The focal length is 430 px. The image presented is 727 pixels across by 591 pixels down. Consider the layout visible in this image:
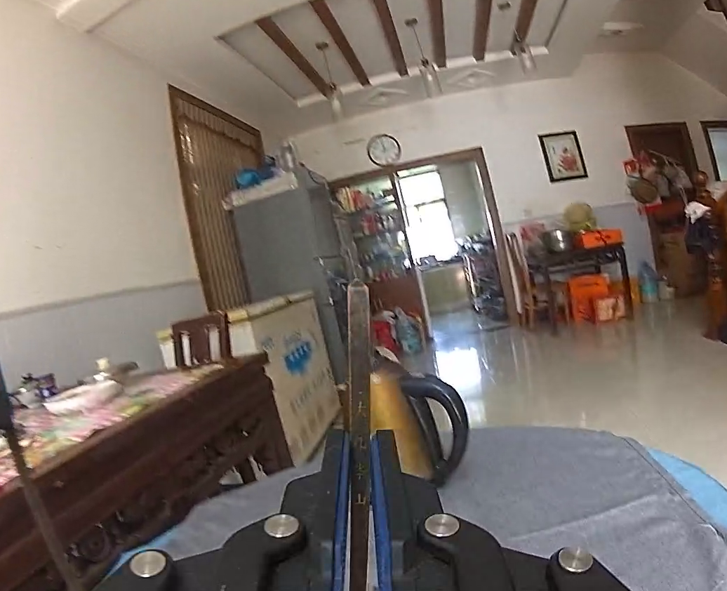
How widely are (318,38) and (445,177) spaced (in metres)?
2.378

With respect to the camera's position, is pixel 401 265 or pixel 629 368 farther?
pixel 401 265

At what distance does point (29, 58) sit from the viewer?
137.3 cm

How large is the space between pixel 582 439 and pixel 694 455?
120.5 centimetres

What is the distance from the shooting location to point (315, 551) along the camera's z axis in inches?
2.89

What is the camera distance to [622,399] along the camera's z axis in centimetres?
202.1

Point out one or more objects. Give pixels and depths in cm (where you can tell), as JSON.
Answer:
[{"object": "like flat metal utensil", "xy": [359, 368]}, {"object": "round bench", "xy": [593, 508], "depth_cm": 45.6}]

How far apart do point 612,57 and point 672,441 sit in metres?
4.668

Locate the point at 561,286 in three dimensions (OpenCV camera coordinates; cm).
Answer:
(205.2, -11.7, 414.4)

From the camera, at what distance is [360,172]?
4847 mm

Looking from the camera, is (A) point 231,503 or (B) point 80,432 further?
(A) point 231,503

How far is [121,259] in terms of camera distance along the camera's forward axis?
1.973m

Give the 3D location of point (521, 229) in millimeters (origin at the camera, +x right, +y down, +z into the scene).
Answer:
(1743, -749, 4510)

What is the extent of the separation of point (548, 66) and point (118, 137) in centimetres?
416.2

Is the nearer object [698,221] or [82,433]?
[82,433]

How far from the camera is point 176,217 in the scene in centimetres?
255.1

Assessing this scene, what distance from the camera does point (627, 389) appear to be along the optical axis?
2120mm

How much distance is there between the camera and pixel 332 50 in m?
3.190
